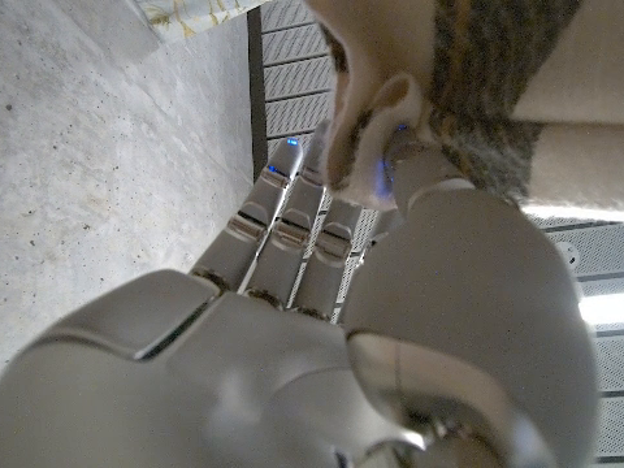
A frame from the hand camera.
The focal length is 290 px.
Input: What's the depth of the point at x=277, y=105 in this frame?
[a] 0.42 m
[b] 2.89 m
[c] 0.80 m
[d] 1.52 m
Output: d
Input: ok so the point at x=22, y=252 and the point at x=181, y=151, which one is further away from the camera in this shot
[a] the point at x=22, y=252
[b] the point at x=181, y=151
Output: b
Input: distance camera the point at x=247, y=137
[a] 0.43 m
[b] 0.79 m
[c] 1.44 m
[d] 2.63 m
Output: c
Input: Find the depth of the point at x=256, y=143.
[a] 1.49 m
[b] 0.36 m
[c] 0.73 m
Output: a
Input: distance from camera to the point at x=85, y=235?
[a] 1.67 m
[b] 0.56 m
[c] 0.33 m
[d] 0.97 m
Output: b
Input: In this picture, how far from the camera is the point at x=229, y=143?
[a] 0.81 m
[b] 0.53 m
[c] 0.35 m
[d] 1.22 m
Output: d
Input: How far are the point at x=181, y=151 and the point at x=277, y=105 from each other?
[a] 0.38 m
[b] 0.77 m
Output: b
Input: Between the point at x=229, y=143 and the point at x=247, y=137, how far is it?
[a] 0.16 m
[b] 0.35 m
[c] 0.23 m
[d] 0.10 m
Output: c
